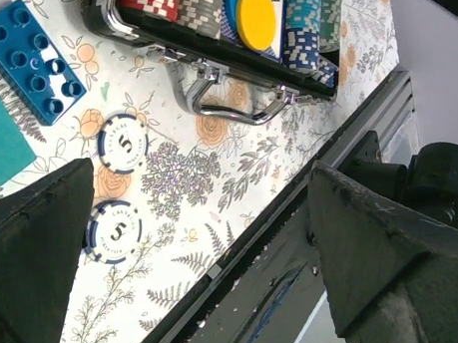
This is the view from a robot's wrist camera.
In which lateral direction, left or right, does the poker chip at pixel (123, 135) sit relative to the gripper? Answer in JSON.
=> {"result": "left"}
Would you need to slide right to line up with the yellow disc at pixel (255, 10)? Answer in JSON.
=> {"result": true}
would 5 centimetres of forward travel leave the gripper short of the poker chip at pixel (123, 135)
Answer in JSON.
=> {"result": true}
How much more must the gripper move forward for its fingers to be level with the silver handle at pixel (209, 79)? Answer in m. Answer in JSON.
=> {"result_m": 0.136}
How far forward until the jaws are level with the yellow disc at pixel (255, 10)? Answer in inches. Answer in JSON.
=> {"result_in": 7.8}
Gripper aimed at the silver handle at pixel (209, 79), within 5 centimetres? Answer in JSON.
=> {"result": false}
